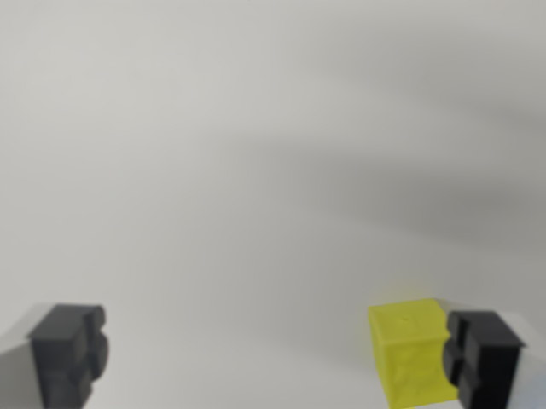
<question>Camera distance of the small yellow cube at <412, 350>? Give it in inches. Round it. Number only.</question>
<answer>12</answer>
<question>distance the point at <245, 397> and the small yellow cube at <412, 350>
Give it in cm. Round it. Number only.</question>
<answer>16</answer>
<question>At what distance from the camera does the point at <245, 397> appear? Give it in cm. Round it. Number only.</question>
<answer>37</answer>
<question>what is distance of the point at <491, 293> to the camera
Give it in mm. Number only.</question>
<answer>345</answer>
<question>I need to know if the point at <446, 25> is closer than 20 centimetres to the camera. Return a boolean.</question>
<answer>False</answer>
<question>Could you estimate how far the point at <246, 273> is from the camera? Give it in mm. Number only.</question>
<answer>344</answer>
